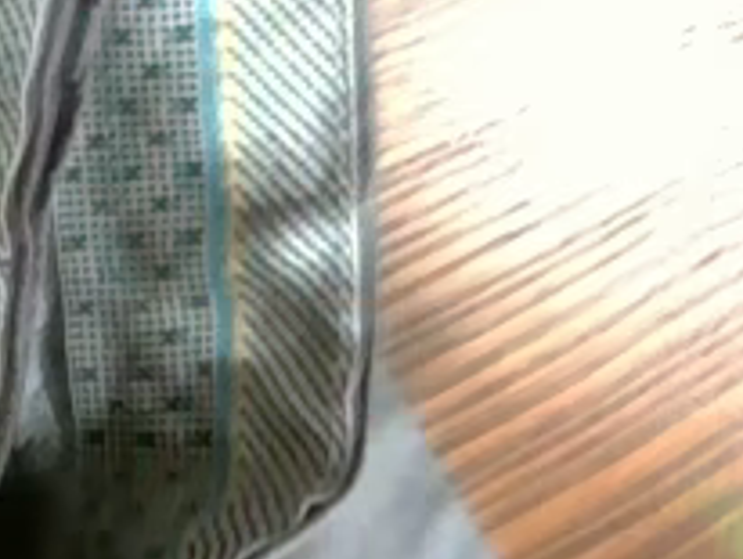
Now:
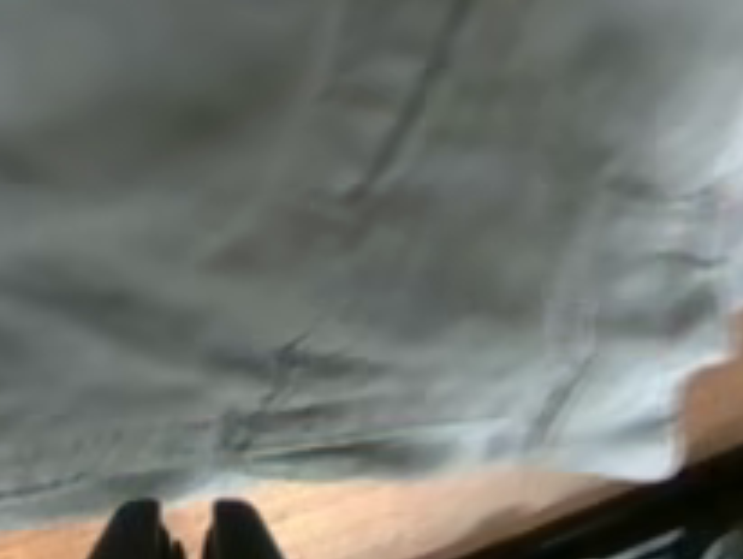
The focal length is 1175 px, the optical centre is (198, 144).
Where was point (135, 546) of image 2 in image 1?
on the gripper
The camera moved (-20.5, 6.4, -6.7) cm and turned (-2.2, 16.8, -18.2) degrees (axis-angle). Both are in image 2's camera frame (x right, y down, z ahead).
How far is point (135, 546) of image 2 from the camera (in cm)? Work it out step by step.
Match in image 1: it moves with the camera, so can't triangulate
Depth by eye ~ 8.3 cm
